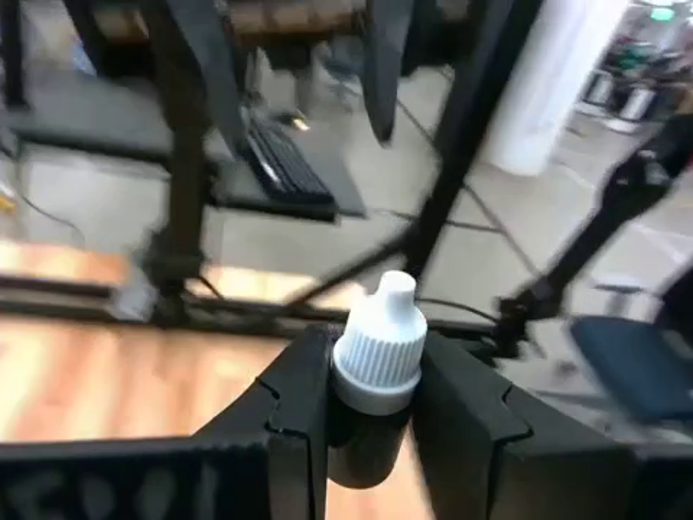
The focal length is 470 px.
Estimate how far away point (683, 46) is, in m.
4.871
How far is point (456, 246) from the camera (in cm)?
299.4
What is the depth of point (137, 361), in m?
0.663
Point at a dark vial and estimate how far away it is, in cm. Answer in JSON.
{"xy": [364, 435], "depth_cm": 9.0}
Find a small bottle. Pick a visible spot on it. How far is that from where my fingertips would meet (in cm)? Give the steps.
Where the fingertips would meet: at (375, 346), depth ~ 11.0 cm
Small bottle: at (377, 353), depth ~ 8.2 cm
Forward = object depth - fingertip depth = 8.2 - 11.0 = -2.8 cm
Right of the fingertips ~ -0.2 cm
Down from the fingertips ~ -0.4 cm
Straight-line distance = sqrt(forward**2 + right**2 + down**2) = sqrt((-2.8)**2 + (-0.2)**2 + (-0.4)**2) = 2.8 cm
